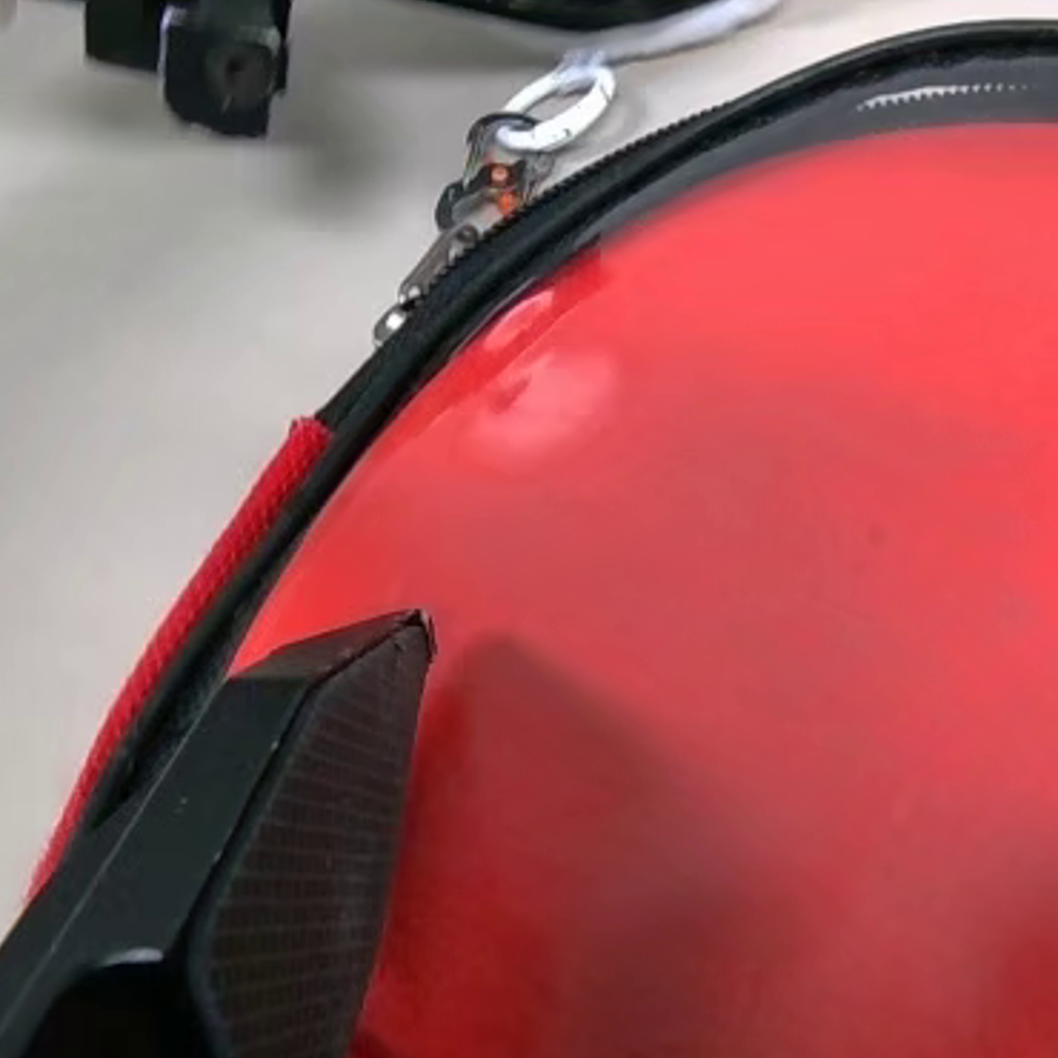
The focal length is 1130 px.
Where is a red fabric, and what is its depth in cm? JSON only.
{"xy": [307, 438], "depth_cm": 11.9}
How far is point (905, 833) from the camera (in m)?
0.098
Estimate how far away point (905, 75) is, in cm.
14.3
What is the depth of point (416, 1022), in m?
0.088
